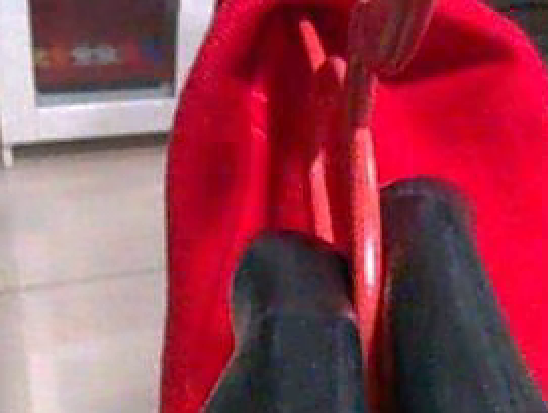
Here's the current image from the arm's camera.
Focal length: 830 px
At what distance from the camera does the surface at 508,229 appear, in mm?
134 mm
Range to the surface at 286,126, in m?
0.134 m
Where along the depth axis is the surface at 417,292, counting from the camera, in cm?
7.6 cm
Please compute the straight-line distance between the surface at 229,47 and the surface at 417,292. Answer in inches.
2.7 in
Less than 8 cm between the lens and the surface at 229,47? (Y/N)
N
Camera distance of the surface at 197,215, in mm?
144 mm
